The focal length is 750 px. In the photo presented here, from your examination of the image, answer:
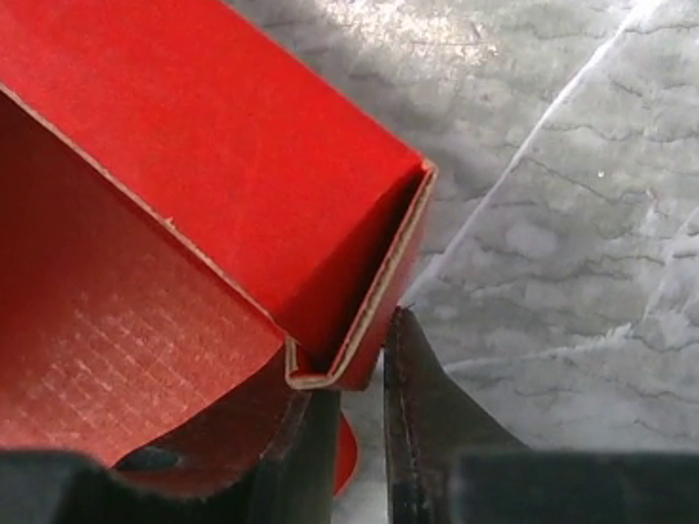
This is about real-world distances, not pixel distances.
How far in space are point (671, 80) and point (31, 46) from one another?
0.112m

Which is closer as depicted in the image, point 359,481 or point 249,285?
point 249,285

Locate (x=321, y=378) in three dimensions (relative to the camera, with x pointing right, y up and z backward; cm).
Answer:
(-0.4, -1.6, -10.6)

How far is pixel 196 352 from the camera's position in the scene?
0.158 m

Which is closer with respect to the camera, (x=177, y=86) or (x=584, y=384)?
(x=177, y=86)

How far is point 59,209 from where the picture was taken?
16.1 centimetres

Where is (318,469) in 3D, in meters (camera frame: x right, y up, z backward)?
(-0.004, -0.030, -0.108)

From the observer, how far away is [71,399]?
0.161 meters

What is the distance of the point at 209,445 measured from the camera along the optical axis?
0.082 metres

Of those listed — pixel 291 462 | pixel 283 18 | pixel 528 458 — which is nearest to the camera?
pixel 528 458

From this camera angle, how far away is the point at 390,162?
0.104 meters

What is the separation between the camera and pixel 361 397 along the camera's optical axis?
167mm

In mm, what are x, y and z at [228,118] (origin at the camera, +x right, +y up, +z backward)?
(-16, 19, -101)

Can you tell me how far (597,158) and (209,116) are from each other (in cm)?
8.2

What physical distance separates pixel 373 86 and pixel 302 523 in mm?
95

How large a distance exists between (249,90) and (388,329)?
51mm

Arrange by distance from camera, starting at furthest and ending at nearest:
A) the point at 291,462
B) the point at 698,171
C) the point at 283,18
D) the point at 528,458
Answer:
the point at 283,18, the point at 698,171, the point at 291,462, the point at 528,458

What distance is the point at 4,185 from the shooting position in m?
0.161

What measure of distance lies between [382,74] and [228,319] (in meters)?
0.061

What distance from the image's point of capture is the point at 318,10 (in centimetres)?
15.9

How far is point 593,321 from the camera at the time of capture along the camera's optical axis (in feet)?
0.492

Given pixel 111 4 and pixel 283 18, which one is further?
pixel 283 18

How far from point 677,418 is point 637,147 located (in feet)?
0.180
